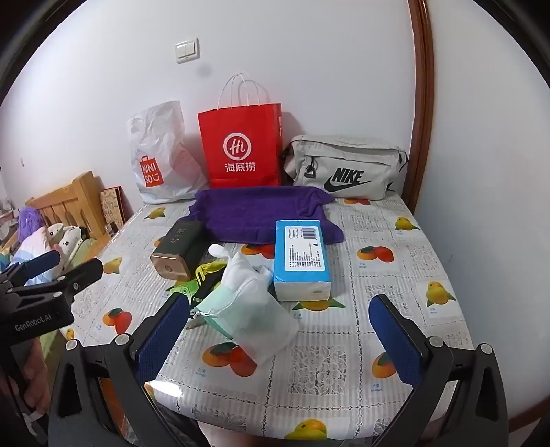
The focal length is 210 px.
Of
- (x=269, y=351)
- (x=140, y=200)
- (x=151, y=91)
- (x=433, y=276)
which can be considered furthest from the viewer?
(x=140, y=200)

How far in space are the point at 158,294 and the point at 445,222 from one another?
0.79m

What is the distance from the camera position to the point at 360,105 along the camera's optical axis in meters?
0.57

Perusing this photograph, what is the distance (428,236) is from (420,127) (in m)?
0.39

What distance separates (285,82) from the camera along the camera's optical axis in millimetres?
552

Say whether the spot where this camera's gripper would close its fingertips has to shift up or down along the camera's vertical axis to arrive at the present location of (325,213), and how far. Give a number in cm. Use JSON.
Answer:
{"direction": "up", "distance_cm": 9.3}

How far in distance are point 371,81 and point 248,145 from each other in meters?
0.47

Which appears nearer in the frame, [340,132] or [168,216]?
[168,216]

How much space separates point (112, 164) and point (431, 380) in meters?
1.15

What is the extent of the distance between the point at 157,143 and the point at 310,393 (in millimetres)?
678

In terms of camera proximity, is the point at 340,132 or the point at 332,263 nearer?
the point at 332,263

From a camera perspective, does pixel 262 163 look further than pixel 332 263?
Yes

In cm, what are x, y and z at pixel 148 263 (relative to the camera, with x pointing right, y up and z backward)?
(-30.8, -6.9, -42.6)

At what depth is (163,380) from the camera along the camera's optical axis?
22.3cm

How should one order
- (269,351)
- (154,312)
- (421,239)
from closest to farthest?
1. (269,351)
2. (154,312)
3. (421,239)

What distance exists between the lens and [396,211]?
0.56m

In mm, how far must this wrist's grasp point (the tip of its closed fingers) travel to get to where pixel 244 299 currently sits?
163

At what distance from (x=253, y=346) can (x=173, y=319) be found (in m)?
0.23

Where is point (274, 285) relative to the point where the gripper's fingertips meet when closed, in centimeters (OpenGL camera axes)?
(-0.8, -4.2, -18.9)

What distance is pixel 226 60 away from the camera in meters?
0.51

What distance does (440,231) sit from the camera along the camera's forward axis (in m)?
0.55

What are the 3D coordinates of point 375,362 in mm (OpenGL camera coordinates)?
(139, -185, -242)

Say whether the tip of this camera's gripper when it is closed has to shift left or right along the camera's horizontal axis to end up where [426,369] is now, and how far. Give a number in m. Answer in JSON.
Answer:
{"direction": "right", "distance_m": 0.050}

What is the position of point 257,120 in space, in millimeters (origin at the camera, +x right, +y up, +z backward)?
(-59, 313, -524)

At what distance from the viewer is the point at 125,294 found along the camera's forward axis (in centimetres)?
34.9

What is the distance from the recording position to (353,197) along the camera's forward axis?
611 millimetres

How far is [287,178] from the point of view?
0.69 metres
